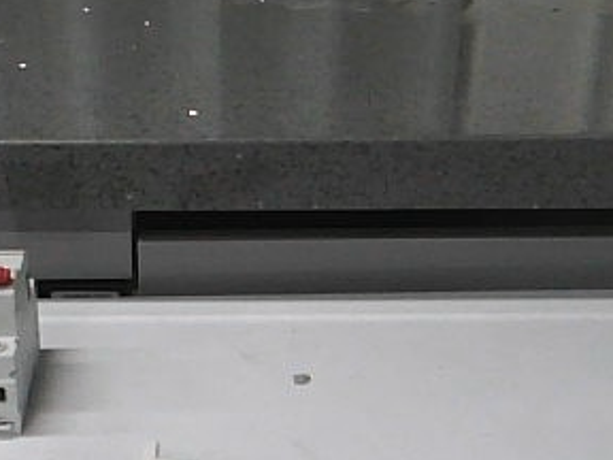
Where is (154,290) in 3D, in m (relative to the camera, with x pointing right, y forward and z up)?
(-0.085, 0.583, -0.034)

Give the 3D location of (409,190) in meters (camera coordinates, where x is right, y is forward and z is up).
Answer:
(0.052, 0.551, 0.020)

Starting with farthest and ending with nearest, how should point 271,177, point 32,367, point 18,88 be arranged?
point 18,88, point 271,177, point 32,367

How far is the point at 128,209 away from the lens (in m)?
0.547

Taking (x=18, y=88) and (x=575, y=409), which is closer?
(x=575, y=409)

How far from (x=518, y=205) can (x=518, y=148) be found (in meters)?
0.032

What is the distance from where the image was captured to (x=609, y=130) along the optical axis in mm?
556

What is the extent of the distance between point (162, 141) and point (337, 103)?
4.48 inches

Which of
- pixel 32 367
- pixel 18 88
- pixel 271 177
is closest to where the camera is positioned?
pixel 32 367

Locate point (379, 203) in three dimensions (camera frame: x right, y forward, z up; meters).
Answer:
(0.038, 0.554, 0.014)

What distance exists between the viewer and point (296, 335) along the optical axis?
21.52 inches

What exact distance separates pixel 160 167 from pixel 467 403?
0.626 ft

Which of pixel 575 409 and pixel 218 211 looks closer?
pixel 575 409

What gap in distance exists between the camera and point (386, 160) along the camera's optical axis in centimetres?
54.3

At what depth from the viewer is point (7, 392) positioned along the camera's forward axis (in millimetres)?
444

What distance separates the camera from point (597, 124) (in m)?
0.567

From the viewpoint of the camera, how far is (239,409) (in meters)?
0.481

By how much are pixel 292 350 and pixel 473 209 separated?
0.132 m

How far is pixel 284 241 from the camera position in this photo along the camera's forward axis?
57.6 centimetres

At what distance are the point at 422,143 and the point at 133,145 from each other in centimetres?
14.6

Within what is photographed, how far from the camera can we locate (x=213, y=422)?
46.9 cm

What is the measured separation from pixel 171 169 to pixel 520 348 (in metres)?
0.198
